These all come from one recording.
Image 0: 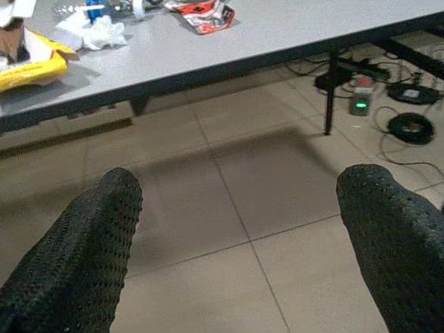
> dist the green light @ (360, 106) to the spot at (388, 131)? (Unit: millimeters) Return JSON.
{"result_mm": 164}
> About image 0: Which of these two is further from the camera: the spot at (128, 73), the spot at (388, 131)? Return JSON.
{"result": "spot at (388, 131)"}
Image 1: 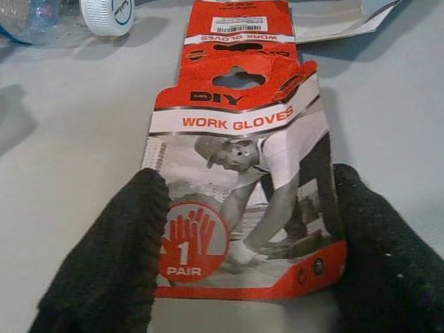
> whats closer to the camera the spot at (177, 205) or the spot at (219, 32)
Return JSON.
{"result": "spot at (177, 205)"}
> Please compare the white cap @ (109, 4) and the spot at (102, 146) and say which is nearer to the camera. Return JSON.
{"result": "spot at (102, 146)"}
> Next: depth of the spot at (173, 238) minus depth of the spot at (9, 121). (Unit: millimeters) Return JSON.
{"result_mm": -49}
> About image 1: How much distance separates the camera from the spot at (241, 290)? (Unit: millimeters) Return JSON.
{"result_mm": 87}
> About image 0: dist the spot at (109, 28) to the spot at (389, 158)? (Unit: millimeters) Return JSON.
{"result_mm": 1154}
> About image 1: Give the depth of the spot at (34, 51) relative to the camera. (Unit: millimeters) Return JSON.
{"result_mm": 181}
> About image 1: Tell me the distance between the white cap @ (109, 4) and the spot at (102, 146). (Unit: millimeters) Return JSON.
{"result_mm": 76}
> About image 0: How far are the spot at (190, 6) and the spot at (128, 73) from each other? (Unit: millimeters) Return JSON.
{"result_mm": 213}
